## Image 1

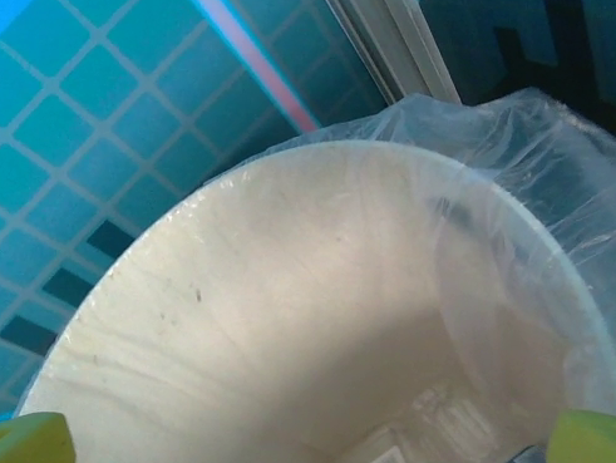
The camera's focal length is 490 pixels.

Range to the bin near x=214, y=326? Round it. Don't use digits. twenty-nine centimetres
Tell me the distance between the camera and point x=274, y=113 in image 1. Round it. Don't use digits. thirty-four centimetres
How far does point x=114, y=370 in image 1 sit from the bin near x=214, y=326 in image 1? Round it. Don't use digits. six centimetres
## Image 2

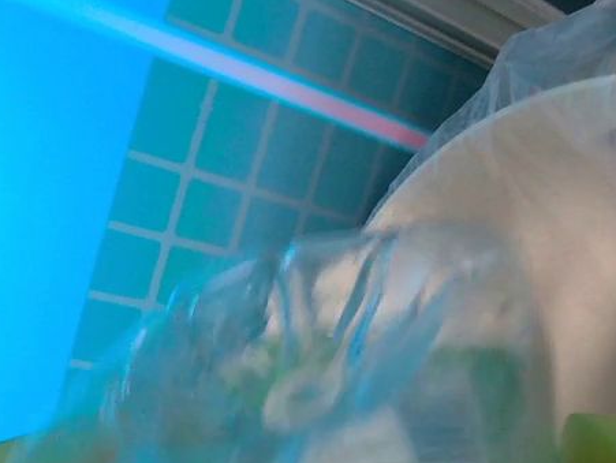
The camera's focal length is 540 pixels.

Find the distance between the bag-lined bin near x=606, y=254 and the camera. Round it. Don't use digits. twenty-two centimetres
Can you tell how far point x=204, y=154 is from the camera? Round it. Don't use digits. twenty-nine centimetres
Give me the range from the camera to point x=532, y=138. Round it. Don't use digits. eighteen centimetres
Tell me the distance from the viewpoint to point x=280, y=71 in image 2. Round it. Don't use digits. twenty-nine centimetres
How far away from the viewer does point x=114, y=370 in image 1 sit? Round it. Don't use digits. twenty-seven centimetres
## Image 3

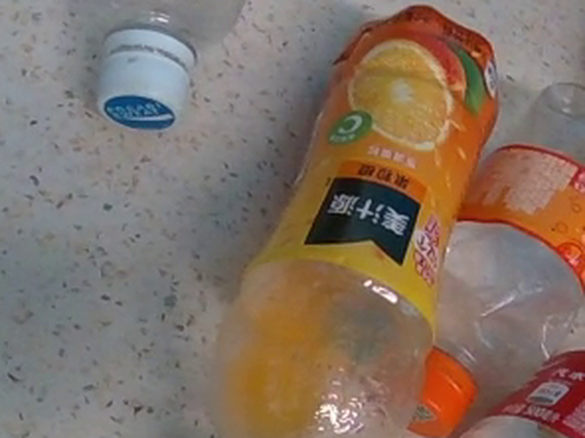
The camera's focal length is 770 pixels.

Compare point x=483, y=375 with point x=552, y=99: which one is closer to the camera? point x=483, y=375
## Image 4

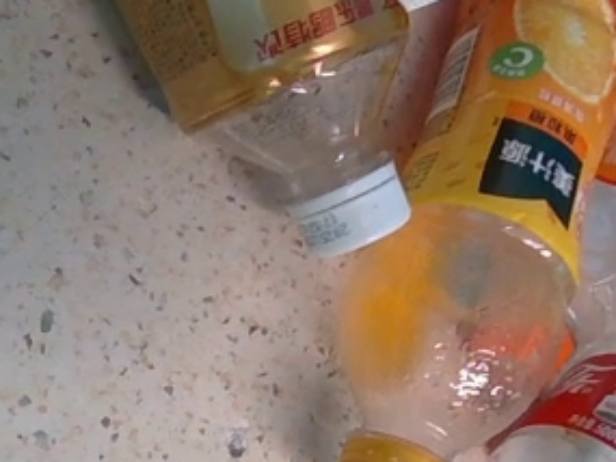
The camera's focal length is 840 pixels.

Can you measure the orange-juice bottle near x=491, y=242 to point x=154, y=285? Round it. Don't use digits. nine centimetres
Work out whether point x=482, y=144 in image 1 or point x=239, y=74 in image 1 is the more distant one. point x=239, y=74 in image 1
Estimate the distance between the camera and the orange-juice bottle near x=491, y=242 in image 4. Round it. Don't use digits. twenty-three centimetres
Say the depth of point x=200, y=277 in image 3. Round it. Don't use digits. twenty-seven centimetres
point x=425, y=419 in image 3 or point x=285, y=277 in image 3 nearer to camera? point x=285, y=277 in image 3
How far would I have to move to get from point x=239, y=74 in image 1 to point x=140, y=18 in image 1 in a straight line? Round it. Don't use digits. seven centimetres
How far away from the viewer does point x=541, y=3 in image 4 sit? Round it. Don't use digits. twenty-seven centimetres
